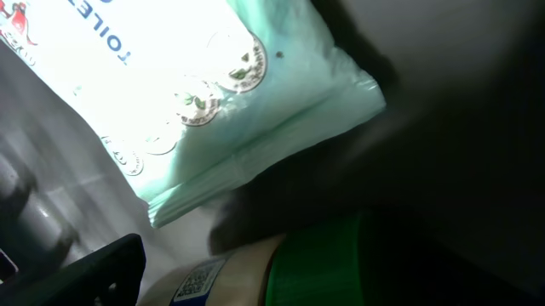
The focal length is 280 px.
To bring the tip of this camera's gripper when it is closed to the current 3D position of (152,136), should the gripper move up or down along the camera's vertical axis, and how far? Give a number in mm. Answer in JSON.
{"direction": "up", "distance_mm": 39}

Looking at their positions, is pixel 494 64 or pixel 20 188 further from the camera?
pixel 20 188

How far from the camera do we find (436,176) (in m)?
0.084

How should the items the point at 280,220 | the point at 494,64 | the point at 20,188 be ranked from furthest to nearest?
the point at 20,188 → the point at 280,220 → the point at 494,64

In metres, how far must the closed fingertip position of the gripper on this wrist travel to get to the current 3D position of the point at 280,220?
0.015

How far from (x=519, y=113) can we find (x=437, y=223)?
0.131 ft

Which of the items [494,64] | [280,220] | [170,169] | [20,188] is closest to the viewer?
[494,64]

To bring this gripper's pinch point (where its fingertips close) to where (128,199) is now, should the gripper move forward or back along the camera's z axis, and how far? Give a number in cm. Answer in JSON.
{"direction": "forward", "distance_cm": 3.1}

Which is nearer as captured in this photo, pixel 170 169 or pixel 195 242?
pixel 170 169

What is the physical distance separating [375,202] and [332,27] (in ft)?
0.188

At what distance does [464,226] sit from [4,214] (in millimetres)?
216

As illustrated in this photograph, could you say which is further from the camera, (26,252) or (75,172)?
(26,252)

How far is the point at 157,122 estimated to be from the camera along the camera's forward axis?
0.270 feet

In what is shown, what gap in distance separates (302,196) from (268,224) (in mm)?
21

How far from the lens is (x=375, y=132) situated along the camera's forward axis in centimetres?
8.4

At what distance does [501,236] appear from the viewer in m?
0.086

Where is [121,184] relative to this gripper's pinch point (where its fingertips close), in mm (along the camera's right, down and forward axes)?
(-67, -20, 27)

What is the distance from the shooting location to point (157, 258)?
5.50 inches

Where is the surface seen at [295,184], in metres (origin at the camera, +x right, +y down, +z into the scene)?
(0.007, 0.011, 0.099)

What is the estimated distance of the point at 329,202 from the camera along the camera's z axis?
0.098 metres

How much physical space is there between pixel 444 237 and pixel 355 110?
2.16 inches

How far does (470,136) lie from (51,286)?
11.1 cm

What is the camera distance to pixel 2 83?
0.113m

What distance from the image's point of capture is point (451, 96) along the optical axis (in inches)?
2.87

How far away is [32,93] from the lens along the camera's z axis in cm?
11.2

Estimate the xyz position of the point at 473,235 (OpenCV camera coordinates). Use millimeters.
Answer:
(64, 27, 88)

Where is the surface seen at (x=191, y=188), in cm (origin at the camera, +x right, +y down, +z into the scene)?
(-2.7, 1.1, 9.1)
